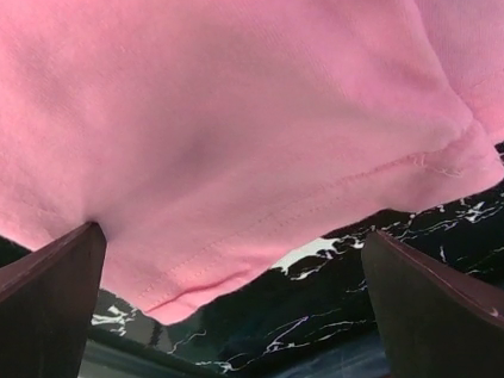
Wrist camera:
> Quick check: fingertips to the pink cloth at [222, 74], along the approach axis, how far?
1.1 centimeters
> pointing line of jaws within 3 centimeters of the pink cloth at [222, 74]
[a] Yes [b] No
b
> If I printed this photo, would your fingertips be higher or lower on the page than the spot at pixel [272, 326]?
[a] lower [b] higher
b
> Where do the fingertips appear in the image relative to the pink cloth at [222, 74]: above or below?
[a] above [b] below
b
